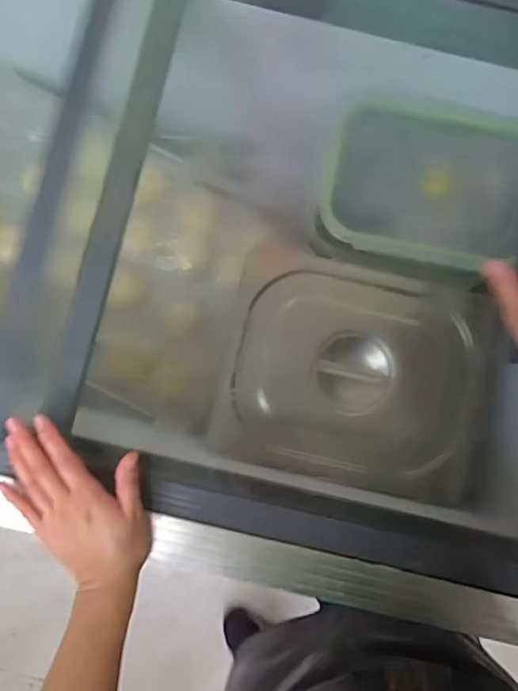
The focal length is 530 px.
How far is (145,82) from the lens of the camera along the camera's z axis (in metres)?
0.551

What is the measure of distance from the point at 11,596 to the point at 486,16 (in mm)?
1505

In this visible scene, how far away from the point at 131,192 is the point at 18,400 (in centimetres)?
23.8

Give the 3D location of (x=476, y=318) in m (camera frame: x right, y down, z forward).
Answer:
(0.274, -0.034, 0.673)

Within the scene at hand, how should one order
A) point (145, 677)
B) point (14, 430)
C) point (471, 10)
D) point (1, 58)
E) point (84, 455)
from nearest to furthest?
point (14, 430) → point (84, 455) → point (471, 10) → point (1, 58) → point (145, 677)

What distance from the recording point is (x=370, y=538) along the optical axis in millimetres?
528

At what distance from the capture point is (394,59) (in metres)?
0.697

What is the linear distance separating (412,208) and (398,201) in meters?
0.022

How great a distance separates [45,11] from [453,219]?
0.737 metres

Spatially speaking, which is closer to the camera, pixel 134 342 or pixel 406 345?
pixel 406 345

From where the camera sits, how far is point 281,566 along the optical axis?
51.0 cm

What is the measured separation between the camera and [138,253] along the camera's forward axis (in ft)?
2.952

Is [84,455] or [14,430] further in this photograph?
[84,455]

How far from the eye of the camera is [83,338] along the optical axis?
535mm

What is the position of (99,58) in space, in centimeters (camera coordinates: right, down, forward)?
(-16.7, -30.0, 55.9)

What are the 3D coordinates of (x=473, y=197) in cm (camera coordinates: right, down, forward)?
(29.5, -20.3, 73.6)

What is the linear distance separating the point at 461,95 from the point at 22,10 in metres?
0.703

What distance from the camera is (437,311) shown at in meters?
0.702

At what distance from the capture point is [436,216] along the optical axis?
745 millimetres

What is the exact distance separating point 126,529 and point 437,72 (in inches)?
25.46

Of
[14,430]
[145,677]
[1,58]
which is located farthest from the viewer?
[145,677]

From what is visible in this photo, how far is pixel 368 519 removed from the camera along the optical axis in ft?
1.753

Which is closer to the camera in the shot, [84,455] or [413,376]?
[84,455]
